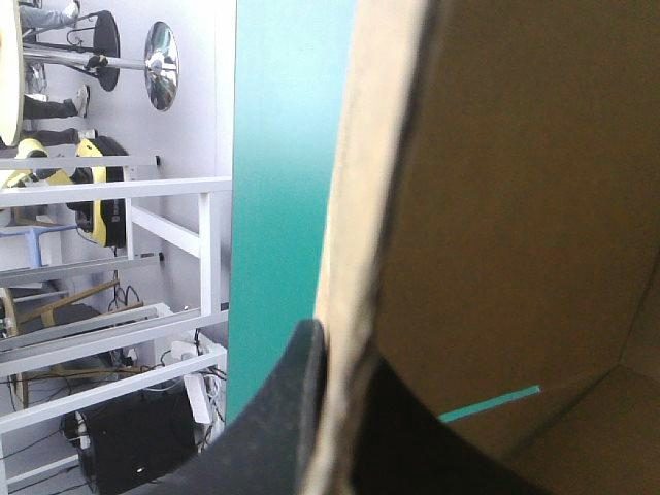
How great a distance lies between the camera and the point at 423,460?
2.55 inches

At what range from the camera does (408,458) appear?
0.214ft

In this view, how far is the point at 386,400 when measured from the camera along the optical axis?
81 millimetres

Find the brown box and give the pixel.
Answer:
(495, 206)

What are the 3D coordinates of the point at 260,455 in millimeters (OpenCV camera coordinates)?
(-9, 30, 67)

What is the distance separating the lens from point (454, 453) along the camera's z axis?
0.219 feet

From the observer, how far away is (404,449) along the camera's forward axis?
0.068 m

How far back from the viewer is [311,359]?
0.095 meters

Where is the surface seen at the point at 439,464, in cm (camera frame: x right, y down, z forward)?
(1.4, 3.0, 6.4)

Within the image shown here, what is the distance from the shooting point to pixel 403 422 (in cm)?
7.5

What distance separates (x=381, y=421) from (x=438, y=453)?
0.011 meters

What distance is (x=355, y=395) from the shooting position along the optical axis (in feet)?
0.275
